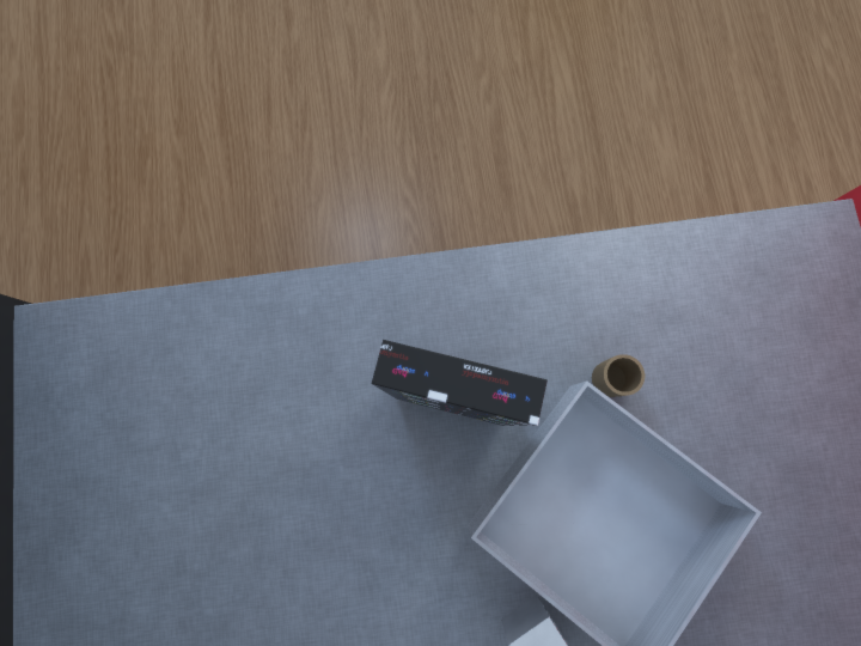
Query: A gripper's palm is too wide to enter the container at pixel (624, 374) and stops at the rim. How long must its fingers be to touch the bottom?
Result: Around 5.4 cm
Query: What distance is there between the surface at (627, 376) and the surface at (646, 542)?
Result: Around 19.2 cm
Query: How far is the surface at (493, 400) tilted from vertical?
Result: Around 90 degrees
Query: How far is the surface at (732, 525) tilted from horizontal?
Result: Around 90 degrees
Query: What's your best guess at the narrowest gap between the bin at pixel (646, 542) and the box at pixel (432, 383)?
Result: Around 3.7 cm
